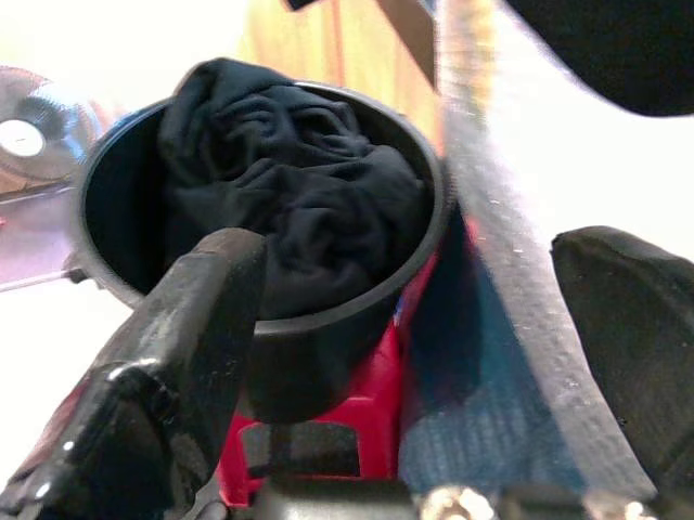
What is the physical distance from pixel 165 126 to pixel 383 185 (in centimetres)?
17.7

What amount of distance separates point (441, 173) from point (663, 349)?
0.967ft

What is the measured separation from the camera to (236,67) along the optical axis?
0.370 meters

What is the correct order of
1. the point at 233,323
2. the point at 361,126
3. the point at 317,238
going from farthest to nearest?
the point at 361,126
the point at 317,238
the point at 233,323

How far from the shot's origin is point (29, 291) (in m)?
1.092

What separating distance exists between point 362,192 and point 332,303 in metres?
0.094

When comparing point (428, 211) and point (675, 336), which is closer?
point (675, 336)

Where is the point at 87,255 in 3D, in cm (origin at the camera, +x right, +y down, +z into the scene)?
(-17.5, 0.0, 29.5)

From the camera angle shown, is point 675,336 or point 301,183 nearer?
point 675,336

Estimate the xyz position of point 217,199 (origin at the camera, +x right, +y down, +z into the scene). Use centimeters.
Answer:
(-9.5, -4.0, 32.1)

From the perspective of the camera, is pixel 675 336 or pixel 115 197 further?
pixel 115 197

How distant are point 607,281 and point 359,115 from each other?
1.218ft

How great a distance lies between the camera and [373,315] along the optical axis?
286 millimetres

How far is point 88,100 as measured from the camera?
3.647 feet

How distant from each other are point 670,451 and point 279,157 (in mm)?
321

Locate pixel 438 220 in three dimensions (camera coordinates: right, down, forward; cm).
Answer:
(6.7, -2.5, 31.6)

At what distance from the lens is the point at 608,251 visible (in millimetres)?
82

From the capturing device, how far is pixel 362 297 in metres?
0.276

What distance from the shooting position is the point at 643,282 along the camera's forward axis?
7.2 cm

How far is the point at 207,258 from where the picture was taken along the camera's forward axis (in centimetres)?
7.5

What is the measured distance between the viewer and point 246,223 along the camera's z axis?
0.986ft

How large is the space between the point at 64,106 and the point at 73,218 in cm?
101.5

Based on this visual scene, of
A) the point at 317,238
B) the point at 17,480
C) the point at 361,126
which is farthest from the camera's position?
the point at 361,126
